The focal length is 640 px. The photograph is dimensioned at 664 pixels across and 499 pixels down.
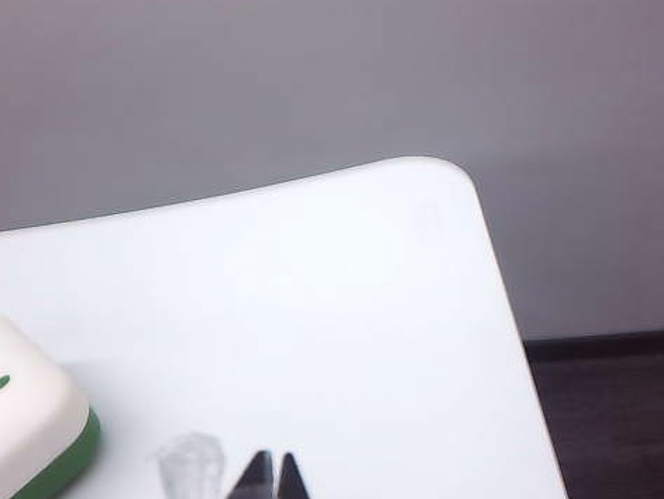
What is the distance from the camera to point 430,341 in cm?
35.3

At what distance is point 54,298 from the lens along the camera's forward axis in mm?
432

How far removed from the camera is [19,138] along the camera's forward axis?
83.9cm

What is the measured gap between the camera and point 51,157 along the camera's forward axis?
85.8cm

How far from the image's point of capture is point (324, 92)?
2.560 feet

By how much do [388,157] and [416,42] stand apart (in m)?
0.163

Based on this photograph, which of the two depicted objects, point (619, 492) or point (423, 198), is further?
point (619, 492)

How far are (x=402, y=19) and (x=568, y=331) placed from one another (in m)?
0.660

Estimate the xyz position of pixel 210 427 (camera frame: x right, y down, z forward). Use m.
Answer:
(-0.062, 0.091, 0.334)

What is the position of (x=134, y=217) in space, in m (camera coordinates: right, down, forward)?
(-0.149, -0.024, 0.485)

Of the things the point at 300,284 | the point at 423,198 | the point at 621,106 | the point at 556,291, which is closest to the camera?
the point at 300,284

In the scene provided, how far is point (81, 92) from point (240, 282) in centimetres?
50.1

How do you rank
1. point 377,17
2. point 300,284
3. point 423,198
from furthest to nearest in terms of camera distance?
point 377,17 → point 423,198 → point 300,284

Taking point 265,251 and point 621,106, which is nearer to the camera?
point 265,251

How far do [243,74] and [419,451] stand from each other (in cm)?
57.2

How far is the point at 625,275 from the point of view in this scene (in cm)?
102.1

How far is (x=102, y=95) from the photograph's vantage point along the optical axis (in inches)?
31.10

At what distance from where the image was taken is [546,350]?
4.075 ft

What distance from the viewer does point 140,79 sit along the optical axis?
2.541 feet

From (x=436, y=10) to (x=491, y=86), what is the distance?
123 mm

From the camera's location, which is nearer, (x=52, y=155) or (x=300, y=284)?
(x=300, y=284)

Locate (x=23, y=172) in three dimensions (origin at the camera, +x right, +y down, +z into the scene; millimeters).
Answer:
(-423, -106, 879)

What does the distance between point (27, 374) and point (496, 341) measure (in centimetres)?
23.4
